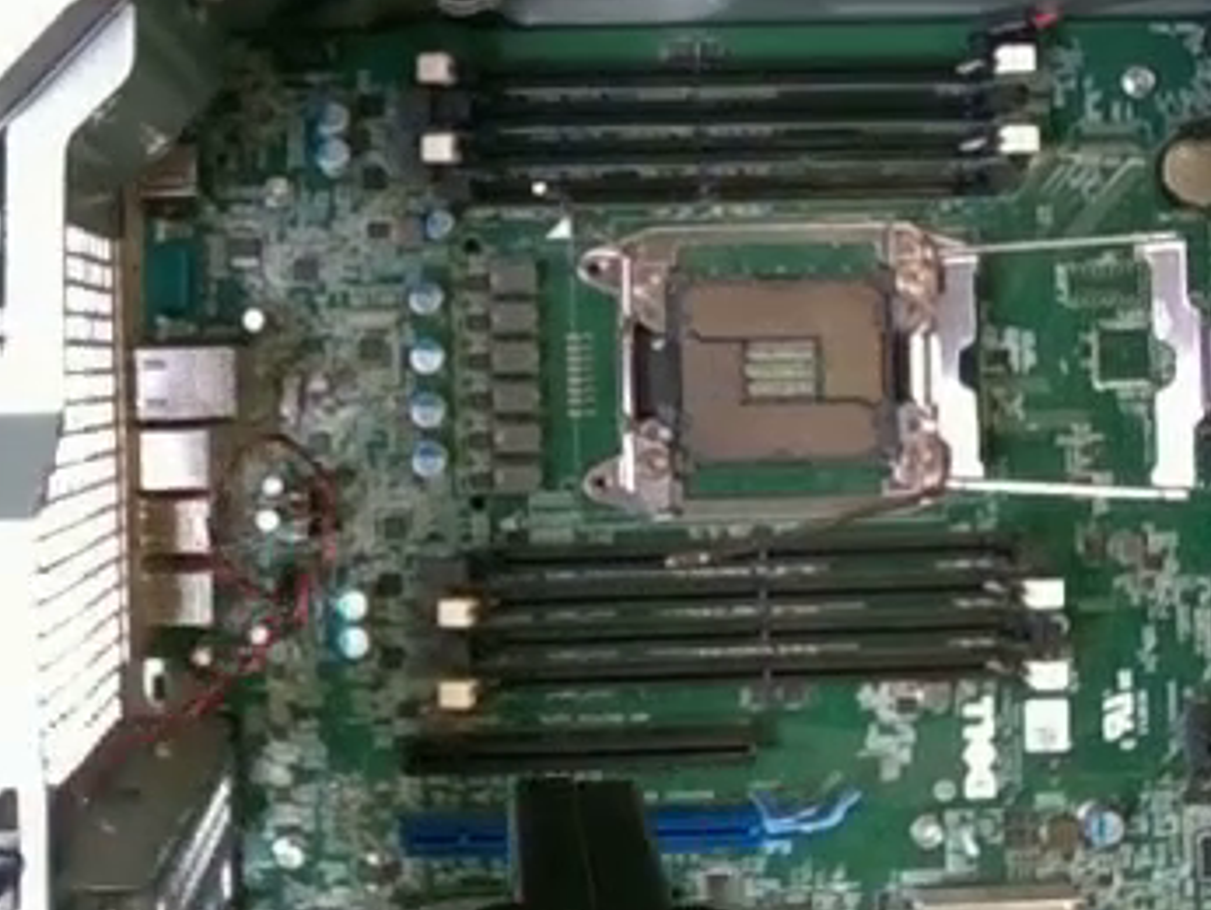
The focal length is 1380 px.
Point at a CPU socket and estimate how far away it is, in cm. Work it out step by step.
Location: (782, 348)
Edge pixels: (620, 374), (956, 363)
Span in the image = sqrt((956 - 620)^2 + (374 - 363)^2) = 336 px
Physical span ≈ 8.6 cm
Depth = focal length * physical span / span in the image = 1380 * 8.6 / 336 = 35.3 cm
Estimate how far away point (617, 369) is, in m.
0.360
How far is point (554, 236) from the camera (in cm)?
36.1
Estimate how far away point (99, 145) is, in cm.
26.8
